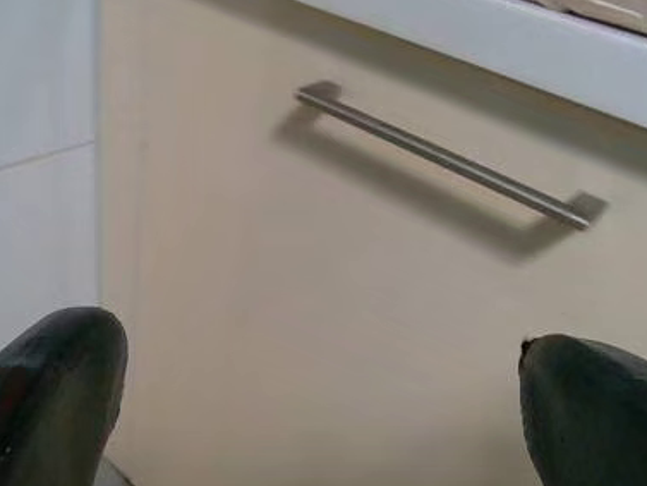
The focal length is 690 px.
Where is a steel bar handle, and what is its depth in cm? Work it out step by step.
Pixel: (448, 157)
Endpoints: (308, 86), (594, 218)
Apparent size = √((594 - 308)² + (218 - 86)²) = 315 px
True size ≈ 19.5 cm
Distance = focal length · true size / apparent size = 690 · 19.5 / 315 = 42.7 cm
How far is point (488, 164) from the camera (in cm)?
39.3
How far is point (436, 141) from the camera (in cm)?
41.0
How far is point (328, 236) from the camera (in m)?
0.51
